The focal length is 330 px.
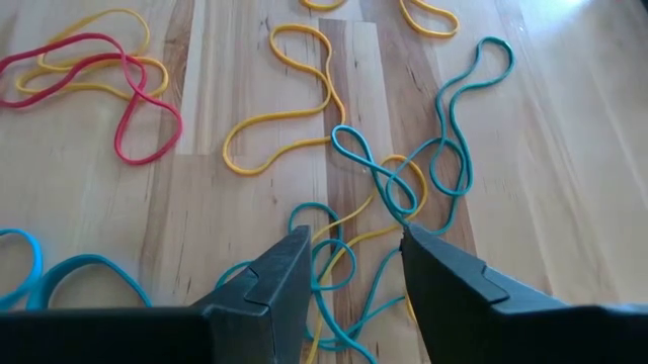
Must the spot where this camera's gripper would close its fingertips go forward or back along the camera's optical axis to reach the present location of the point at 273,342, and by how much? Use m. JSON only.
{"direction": "back", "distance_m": 0.052}

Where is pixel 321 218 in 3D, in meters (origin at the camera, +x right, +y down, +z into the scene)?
(-0.005, 0.021, 0.187)

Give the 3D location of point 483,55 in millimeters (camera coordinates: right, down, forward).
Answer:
(119, -98, 253)

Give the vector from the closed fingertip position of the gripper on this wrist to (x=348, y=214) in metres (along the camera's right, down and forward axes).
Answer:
(0.000, 0.001, 0.081)

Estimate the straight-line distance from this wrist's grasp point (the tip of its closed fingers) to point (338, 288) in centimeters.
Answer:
7.6

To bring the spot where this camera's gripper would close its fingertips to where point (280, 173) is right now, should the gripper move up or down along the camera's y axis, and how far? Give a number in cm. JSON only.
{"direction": "up", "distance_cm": 2.3}

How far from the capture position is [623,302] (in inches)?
7.73

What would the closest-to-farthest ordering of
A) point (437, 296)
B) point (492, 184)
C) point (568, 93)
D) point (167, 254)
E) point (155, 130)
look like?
point (437, 296) < point (167, 254) < point (155, 130) < point (492, 184) < point (568, 93)

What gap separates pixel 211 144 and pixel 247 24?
0.10 meters

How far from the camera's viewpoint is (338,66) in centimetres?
22.8

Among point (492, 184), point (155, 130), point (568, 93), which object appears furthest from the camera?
point (568, 93)

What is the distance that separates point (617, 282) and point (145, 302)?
0.27 metres

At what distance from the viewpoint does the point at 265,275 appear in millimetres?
68

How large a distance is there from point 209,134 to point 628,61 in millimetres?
343

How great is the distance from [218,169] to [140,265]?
0.06 m

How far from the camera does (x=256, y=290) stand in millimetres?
62

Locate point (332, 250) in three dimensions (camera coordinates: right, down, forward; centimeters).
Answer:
(0.1, 3.8, 18.1)

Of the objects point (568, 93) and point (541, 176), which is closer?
point (541, 176)

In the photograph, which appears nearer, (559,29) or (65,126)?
(65,126)

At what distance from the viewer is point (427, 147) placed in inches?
8.46

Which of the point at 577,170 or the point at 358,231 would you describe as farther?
the point at 577,170

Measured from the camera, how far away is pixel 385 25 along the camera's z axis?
248 millimetres

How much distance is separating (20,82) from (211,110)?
0.11 m

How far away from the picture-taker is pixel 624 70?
0.27 metres

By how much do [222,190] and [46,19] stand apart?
16.2 centimetres

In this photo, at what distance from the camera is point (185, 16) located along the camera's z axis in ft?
0.73

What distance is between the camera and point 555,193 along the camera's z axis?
8.55 inches
